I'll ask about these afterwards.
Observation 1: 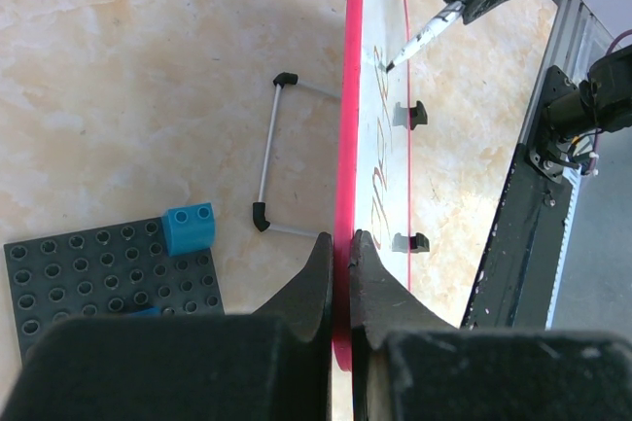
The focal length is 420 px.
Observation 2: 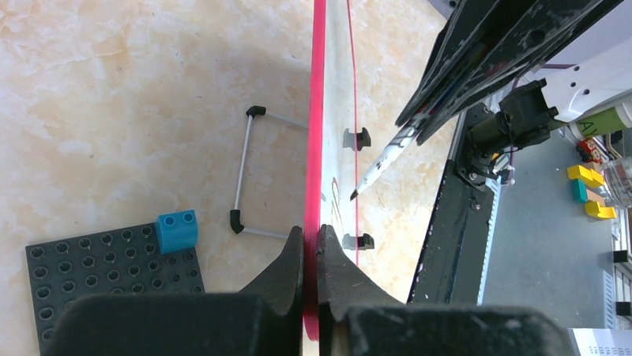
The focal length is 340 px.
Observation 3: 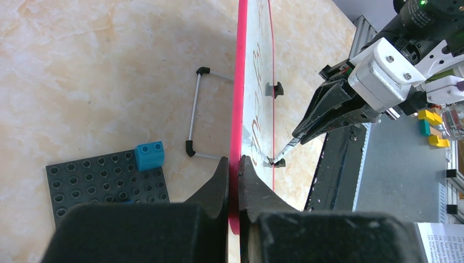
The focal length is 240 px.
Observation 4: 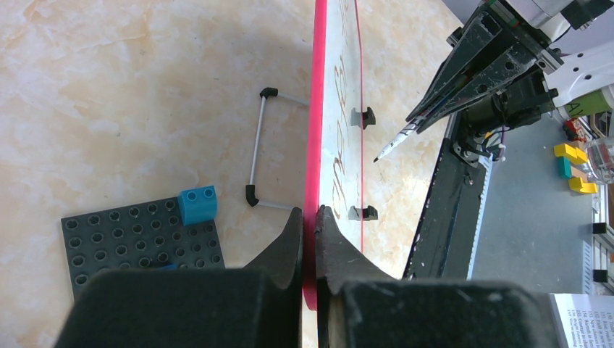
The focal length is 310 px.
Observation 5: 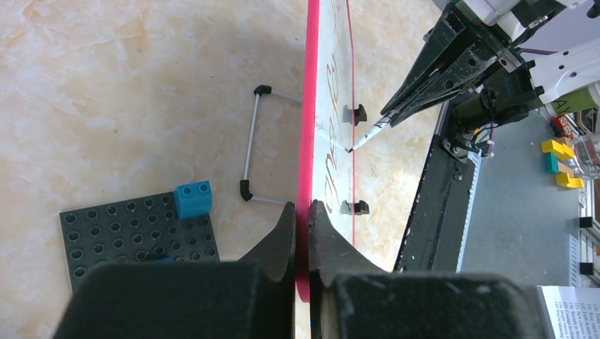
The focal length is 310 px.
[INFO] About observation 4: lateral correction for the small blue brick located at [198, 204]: left
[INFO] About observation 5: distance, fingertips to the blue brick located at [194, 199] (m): 0.186
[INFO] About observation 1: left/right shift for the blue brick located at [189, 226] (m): 0.111 to the left
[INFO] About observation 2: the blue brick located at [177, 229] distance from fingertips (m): 0.192
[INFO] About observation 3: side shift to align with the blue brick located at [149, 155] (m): 0.109 to the left
